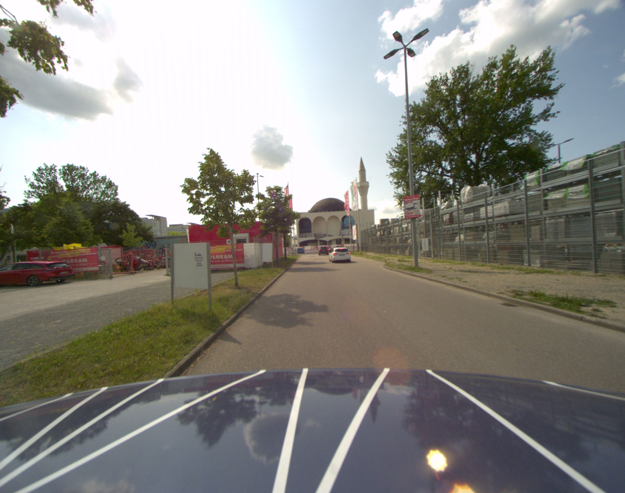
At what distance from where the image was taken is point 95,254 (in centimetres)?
1681

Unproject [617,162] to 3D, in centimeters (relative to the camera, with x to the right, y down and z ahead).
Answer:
(1045, -288, 859)

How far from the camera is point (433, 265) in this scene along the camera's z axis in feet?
50.9

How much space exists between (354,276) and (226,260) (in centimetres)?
932

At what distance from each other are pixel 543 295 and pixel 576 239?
591cm

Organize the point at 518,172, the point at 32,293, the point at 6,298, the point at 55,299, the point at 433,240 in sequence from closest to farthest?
1. the point at 55,299
2. the point at 6,298
3. the point at 32,293
4. the point at 433,240
5. the point at 518,172

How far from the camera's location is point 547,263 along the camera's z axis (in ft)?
35.5

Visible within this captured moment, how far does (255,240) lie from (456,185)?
75.3ft

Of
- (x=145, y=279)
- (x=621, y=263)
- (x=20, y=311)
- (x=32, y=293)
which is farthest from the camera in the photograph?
(x=145, y=279)

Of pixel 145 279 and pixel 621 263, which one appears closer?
pixel 621 263

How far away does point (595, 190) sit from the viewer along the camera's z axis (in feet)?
28.9

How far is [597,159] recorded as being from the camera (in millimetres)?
9177

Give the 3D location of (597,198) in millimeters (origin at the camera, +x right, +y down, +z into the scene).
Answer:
(10478, -1776, 9161)

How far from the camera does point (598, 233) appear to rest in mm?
8795

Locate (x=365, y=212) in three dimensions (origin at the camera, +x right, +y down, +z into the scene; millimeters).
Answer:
(15528, -10094, 72025)

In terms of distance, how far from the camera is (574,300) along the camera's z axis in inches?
241

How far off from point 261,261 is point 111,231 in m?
42.0

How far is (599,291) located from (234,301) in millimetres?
10018

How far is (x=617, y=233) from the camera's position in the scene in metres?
8.26

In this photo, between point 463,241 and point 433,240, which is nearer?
point 463,241

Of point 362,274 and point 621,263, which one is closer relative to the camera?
point 621,263

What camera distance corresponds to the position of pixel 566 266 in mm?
10408

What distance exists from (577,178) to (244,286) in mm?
13568
